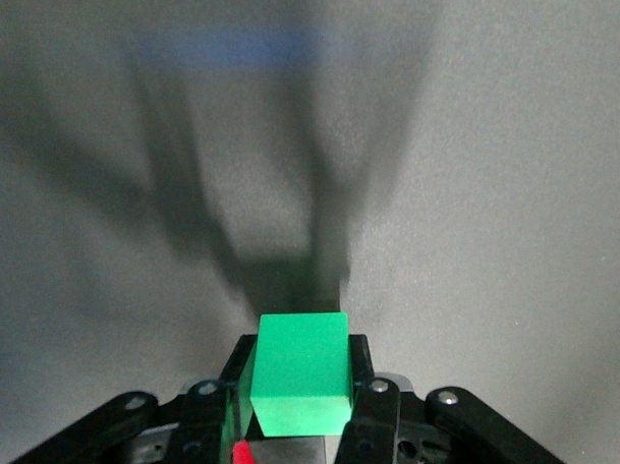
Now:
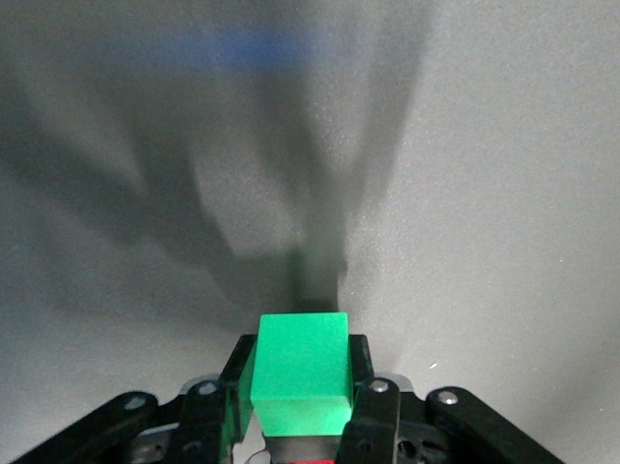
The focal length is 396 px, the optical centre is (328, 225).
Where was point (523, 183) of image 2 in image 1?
[469, 264]
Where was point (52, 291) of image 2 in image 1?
[65, 353]
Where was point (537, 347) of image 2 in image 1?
[506, 397]
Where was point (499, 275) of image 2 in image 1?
[459, 337]
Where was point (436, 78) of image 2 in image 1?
[378, 188]
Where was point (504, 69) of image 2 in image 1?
[436, 180]
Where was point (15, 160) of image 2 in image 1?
[36, 256]
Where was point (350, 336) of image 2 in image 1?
on the gripper
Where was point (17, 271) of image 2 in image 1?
[37, 338]
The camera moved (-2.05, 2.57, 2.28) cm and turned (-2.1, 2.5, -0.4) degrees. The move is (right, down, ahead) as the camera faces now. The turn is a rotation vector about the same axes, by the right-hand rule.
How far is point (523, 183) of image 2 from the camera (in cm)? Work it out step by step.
Same point in image 1: (469, 264)
Lens distortion: small
With the camera's turn undone = (469, 264) rotated by (2.1, -2.5, 0.4) degrees = (449, 250)
Shift in x = 449 − 523 = -74 px
Pixels from centre = 449 − 328 = 121 px
Depth = (focal length × move right − pixels from centre × move ahead) / shift = (396 × (-2.05) − 121 × 2.28) / (-74) = (-811.8 − 275.88) / (-74) = -1087.68 / (-74) = 14.7 cm
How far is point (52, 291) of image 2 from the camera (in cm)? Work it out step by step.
Same point in image 1: (65, 353)
Lens distortion: small
With the camera's turn undone = (65, 353) rotated by (2.1, -2.5, 0.4) degrees = (42, 339)
Shift in y = 339 − 291 = 48 px
Pixels from centre = 339 − 225 = 114 px
Depth = (focal length × move down − pixels from centre × move ahead) / shift = (396 × 2.57 − 114 × 2.28) / 48 = (1017.72 − 259.92) / 48 = 757.8 / 48 = 15.8 cm
